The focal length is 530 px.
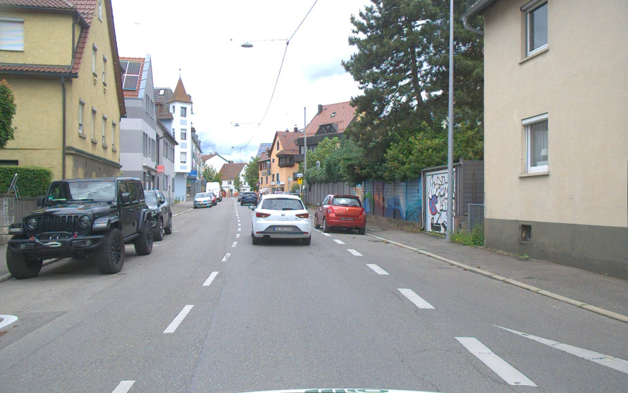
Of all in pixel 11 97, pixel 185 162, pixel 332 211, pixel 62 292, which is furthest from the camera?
pixel 185 162

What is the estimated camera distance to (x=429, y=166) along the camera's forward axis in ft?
69.0

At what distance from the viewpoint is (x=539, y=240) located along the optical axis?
520 inches

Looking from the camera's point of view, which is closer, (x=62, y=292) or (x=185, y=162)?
(x=62, y=292)

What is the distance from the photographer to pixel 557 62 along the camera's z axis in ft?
40.7

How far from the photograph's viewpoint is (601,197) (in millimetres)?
10968

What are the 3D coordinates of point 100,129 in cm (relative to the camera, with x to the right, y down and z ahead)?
(-1095, -305, 2642)

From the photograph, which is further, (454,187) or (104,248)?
(454,187)

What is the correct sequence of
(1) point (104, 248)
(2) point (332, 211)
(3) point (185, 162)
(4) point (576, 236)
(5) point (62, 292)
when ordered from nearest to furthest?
(5) point (62, 292) → (1) point (104, 248) → (4) point (576, 236) → (2) point (332, 211) → (3) point (185, 162)

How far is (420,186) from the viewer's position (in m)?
21.4

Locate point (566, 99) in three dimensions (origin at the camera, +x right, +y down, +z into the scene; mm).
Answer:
(5658, -2045, 12088)

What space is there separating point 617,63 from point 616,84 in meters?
0.39

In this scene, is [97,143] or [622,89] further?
[97,143]

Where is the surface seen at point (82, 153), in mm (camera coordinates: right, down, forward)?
(-10351, -1668, 23145)

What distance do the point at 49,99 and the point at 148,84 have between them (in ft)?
70.4

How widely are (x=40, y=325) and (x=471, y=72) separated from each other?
19.8 m

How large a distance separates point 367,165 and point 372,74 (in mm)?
4282

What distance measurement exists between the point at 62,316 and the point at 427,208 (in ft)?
52.7

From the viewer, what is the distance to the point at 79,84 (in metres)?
22.8

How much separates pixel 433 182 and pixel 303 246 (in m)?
7.27

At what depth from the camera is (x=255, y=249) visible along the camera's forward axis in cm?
1426

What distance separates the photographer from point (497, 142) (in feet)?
49.8

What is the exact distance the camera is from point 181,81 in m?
74.3
